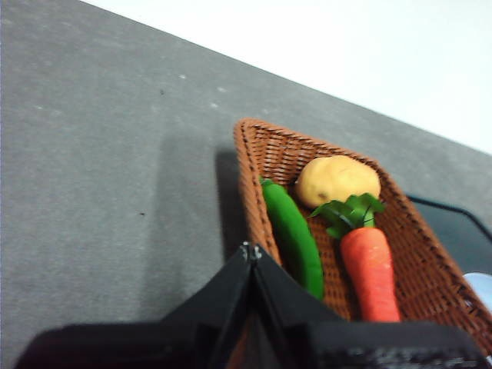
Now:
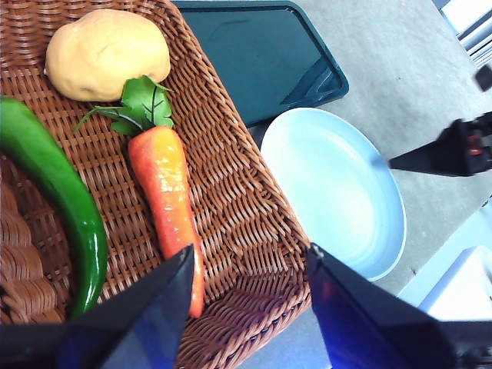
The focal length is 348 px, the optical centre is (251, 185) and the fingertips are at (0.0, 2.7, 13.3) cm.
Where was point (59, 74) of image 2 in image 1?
[308, 182]
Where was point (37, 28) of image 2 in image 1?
[294, 162]
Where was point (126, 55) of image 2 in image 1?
[355, 178]
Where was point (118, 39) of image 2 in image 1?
[353, 167]
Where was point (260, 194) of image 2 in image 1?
[465, 309]
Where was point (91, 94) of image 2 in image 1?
[323, 200]
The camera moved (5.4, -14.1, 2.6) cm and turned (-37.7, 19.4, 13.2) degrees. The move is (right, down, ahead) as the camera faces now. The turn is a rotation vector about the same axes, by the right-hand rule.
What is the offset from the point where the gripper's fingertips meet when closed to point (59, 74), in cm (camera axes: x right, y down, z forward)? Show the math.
Match in image 1: (308, 182)
Lens distortion: small
Corrected for the turn = (308, 182) rotated by (37.7, -19.4, -13.2) degrees = (148, -92)
Shift in y = -92 - 74 = -166 px
Pixels from centre = -92 - 185 = -277 px
Depth = (focal length · move down - pixels from centre · move ahead) / shift = (348 · (-14.1) - (-277) · 2.6) / (-166) = (-4906.8 - (-720.2)) / (-166) = -4186.6 / (-166) = 25.2 cm
Right of the camera ≈ -13.8 cm
Down from the camera ≈ -7.9 cm
Offset = (right, down, depth) - fingertips = (-13.8, -7.9, 25.2) - (0.0, 2.7, 13.3) = (-13.8, -10.6, 11.9) cm
Would the fingertips close on that exact spot? no
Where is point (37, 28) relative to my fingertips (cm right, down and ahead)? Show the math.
Match in image 1: (294, 162)
Lens distortion: small
Corrected for the turn = (294, 162) rotated by (37.7, -19.4, -13.2) degrees = (121, -125)
Shift in y = -125 - 28 = -153 px
Pixels from centre = -125 - 185 = -310 px
Depth = (focal length · move down - pixels from centre · move ahead) / shift = (348 · (-14.1) - (-310) · 2.6) / (-153) = (-4906.8 - (-806)) / (-153) = -4100.8 / (-153) = 26.8 cm
Right of the camera = (x - centre x) · depth / focal length = (37 - 251) · 26.8 / 348 = -16.5 cm
Down from the camera = (y - centre y) · depth / focal length = (28 - 185) · 26.8 / 348 = -12.1 cm
Offset = (right, down, depth) - fingertips = (-16.5, -12.1, 26.8) - (0.0, 2.7, 13.3) = (-16.5, -14.8, 13.5) cm
Would the fingertips close on that exact spot? no
